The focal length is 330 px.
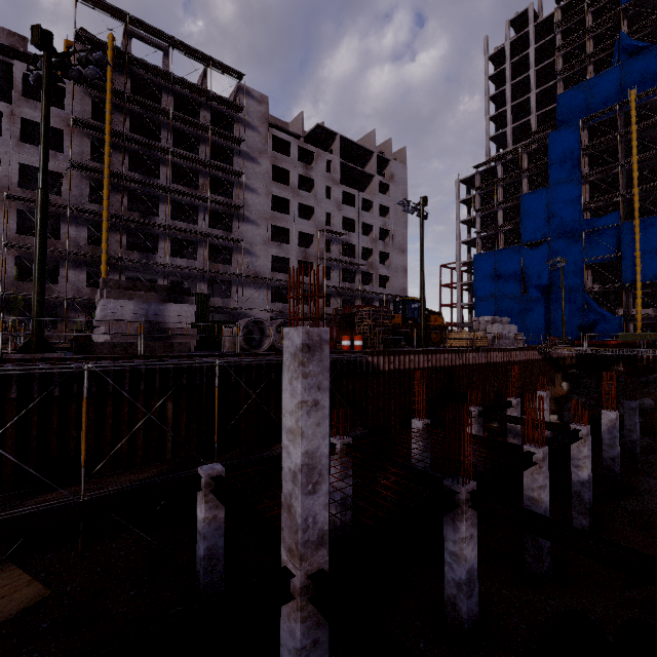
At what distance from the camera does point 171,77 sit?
34125 millimetres

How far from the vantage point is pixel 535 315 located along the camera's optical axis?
50344mm

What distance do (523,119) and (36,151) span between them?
74332mm

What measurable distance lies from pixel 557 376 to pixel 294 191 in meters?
40.3

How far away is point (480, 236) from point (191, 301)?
56.8 m

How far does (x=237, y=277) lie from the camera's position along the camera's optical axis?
129 feet

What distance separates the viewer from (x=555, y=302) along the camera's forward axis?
48.2m

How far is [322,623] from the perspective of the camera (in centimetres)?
564

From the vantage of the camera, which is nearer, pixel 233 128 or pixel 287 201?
pixel 233 128

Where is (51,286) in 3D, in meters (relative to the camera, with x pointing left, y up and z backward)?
(24.56, 3.69, -29.16)

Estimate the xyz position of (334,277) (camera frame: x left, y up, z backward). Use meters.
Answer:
(-0.84, 7.56, -48.88)

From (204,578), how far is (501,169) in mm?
67682

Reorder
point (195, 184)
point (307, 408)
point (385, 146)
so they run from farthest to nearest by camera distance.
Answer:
1. point (385, 146)
2. point (195, 184)
3. point (307, 408)

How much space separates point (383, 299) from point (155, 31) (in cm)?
4475

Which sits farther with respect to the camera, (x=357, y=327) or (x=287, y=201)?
(x=287, y=201)

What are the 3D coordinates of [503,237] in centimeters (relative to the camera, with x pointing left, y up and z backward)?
(-3017, 1566, -5662)

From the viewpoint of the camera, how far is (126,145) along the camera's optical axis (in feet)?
108

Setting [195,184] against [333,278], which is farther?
[333,278]

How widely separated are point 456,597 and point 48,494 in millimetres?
12094

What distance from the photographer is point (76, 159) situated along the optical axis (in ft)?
100

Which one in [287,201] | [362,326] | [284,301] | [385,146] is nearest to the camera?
[362,326]

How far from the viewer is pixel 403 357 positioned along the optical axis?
71.5 ft

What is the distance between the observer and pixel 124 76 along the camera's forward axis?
1292 inches
